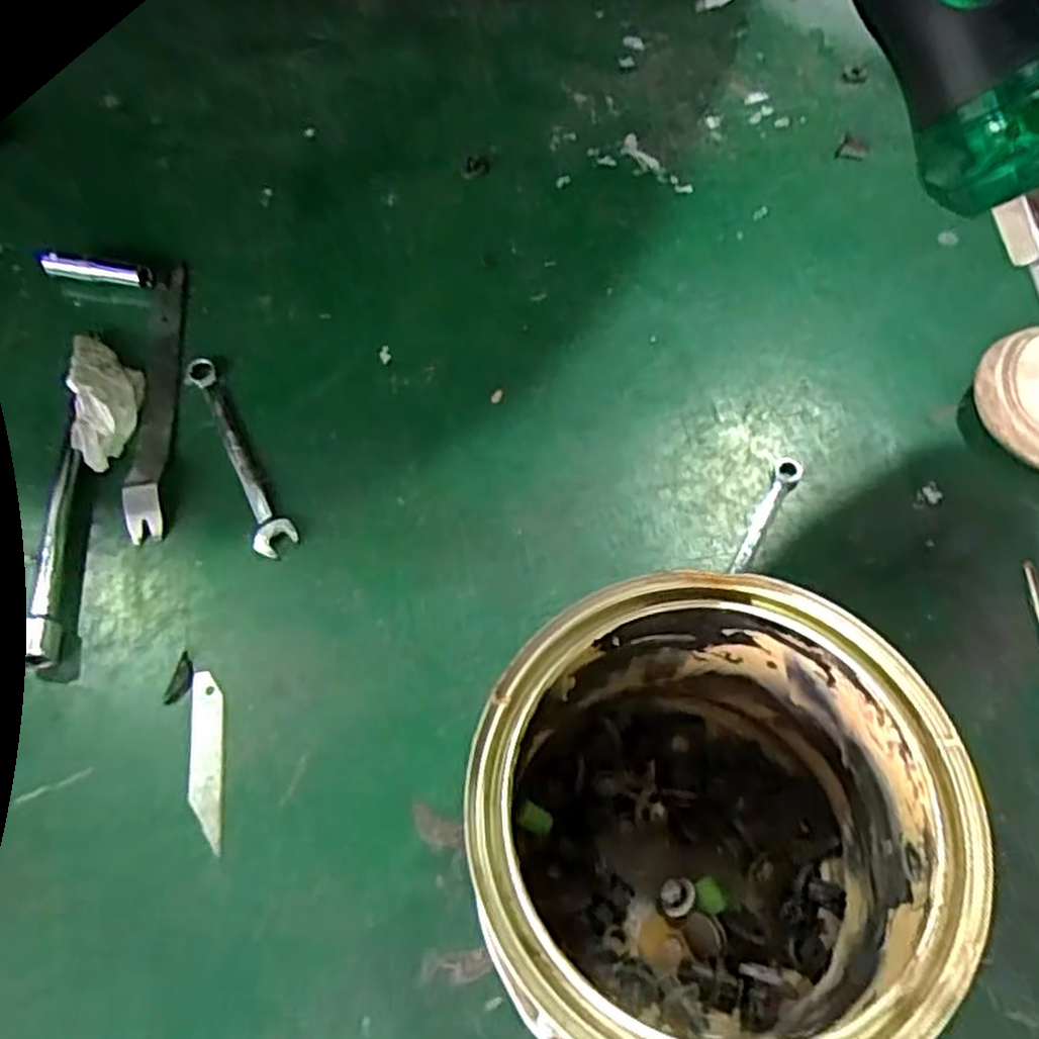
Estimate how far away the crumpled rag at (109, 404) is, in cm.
51.4
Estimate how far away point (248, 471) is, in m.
0.496
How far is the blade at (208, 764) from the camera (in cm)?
41.6
